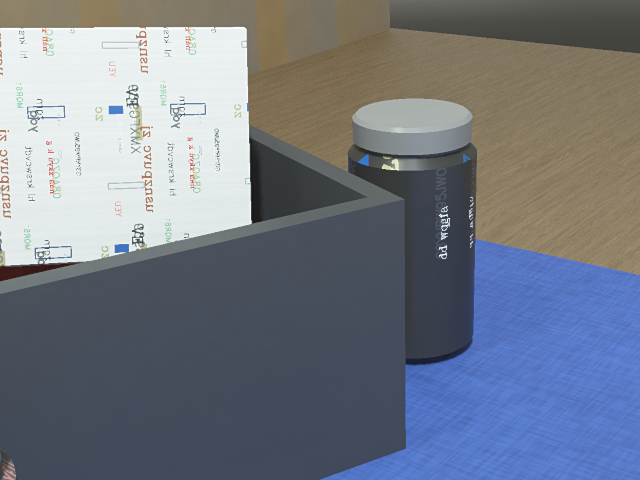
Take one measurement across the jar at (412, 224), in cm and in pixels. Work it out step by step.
True span ≈ 13.6 cm
Edges: (412, 99), (412, 362)
Span in the image = 362 − 99 = 263 px
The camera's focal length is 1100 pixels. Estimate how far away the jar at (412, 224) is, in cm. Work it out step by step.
Distance from the camera = focal length × true span / span in the image = 1100 × 13.6 / 263 = 56.9 cm
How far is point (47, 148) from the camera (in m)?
0.456
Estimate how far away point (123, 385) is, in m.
0.415
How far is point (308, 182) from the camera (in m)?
0.503
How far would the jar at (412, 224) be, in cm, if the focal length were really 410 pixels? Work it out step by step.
Distance from the camera = focal length × true span / span in the image = 410 × 13.6 / 263 = 21.2 cm
